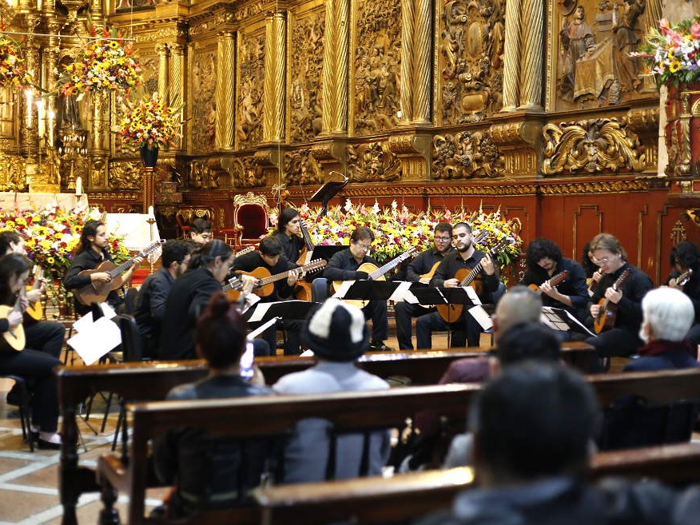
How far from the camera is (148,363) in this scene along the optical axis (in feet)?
15.1

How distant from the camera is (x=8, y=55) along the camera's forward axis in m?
14.6

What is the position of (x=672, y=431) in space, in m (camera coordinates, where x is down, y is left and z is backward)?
(0.73, -1.40, -4.02)

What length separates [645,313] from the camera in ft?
14.1

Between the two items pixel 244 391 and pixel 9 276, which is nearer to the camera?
pixel 244 391

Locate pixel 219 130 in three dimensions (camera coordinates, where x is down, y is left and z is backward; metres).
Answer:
(-2.98, 2.95, -20.87)

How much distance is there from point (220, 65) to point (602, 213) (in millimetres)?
11736

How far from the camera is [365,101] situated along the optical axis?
1623 cm

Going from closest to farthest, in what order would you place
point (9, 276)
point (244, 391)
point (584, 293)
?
point (244, 391), point (9, 276), point (584, 293)

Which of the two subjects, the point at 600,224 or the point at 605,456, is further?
the point at 600,224

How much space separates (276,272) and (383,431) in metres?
5.41

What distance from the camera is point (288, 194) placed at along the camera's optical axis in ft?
58.1

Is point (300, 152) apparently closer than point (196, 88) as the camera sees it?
Yes

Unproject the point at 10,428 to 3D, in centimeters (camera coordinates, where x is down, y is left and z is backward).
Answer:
(123, 252, -686)

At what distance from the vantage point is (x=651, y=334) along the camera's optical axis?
431 cm

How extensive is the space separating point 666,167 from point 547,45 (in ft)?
14.3

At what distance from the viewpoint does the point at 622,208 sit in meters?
11.1

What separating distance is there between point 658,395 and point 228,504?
1.84 metres

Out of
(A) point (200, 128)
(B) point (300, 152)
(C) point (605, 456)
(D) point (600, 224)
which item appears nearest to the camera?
(C) point (605, 456)

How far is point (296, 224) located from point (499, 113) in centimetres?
403

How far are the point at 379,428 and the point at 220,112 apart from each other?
1811cm

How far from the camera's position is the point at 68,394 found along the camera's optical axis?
4.30m

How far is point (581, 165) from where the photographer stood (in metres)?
11.7
